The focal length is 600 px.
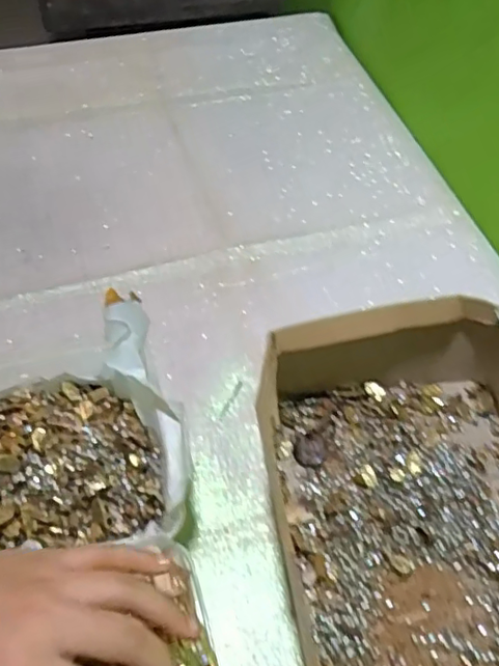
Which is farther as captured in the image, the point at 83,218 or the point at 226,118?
the point at 226,118

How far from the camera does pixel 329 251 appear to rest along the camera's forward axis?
0.623 metres

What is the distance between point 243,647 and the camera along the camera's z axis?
43.6cm

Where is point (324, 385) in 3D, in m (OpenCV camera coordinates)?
(0.062, 0.041, 0.522)

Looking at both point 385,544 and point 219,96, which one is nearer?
point 385,544

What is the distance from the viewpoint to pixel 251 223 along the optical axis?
24.92 inches

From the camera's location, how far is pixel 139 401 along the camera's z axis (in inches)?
18.09

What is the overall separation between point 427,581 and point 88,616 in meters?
0.267

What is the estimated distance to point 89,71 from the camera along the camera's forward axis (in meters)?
0.761

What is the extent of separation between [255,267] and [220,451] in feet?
0.638

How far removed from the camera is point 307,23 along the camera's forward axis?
2.740 ft

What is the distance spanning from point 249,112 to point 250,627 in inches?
22.19

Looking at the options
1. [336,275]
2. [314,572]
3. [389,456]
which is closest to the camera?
[314,572]

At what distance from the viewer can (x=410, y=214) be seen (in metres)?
0.657

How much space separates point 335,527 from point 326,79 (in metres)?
0.567

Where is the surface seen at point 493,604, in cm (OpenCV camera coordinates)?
(16.8, 18.4, 45.5)

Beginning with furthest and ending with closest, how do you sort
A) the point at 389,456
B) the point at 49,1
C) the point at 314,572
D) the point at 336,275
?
the point at 49,1 → the point at 336,275 → the point at 389,456 → the point at 314,572

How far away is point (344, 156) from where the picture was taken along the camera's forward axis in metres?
0.702

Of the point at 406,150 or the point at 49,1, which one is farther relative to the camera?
the point at 49,1

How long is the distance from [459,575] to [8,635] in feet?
1.037

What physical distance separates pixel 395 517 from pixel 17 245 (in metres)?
0.440

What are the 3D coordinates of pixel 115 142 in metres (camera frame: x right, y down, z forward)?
(-0.163, -0.232, 0.700)

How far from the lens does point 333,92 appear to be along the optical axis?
752 millimetres
